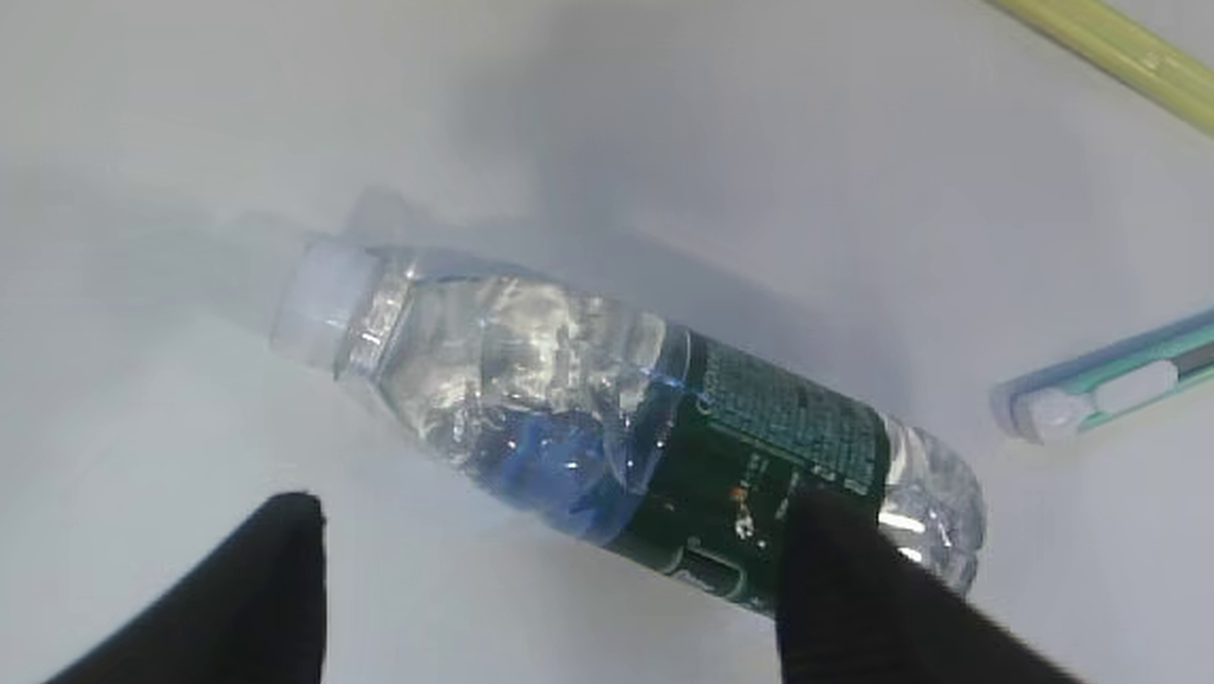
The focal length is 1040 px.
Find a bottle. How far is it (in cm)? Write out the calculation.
Position in the image: (654, 442)
Endpoints: (289, 290), (973, 574)
Size in the image = √((973 - 289)² + (574 - 290)²) = 741 px
Actual size ≈ 17.9 cm
Depth = focal length × actual size / size in the image = 1040 × 17.9 / 741 = 25.1 cm
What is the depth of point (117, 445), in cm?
28.2
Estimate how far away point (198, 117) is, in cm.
29.1
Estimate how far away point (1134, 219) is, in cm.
32.4
